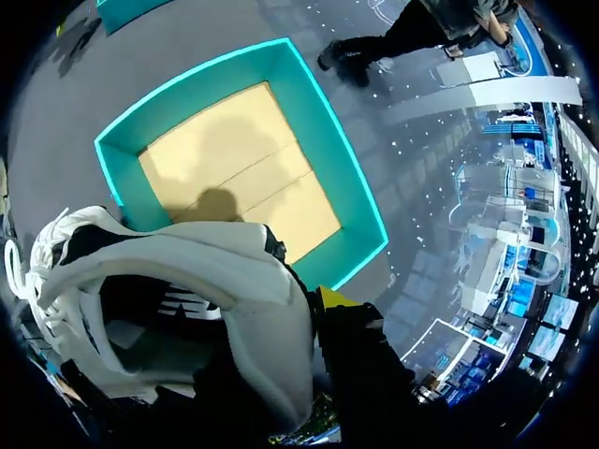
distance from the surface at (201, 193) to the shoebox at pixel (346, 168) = 0.248 m
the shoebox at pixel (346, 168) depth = 0.291 m
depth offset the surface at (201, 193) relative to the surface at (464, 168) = -0.372 m
